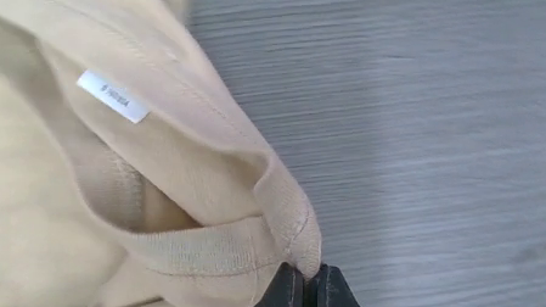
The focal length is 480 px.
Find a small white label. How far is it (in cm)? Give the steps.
Position in the image: (112, 96)
Endpoints: (82, 74), (144, 117)
Span in the image = sqrt((144 - 82)^2 + (117 - 74)^2) = 75 px
Real span: about 3.0 cm
Depth = focal length * real span / span in the image = 480 * 3.0 / 75 = 19.2 cm
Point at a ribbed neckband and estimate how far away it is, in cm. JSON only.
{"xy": [193, 251], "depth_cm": 18.7}
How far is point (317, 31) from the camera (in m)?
0.233
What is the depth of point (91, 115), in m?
0.197
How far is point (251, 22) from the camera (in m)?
0.230
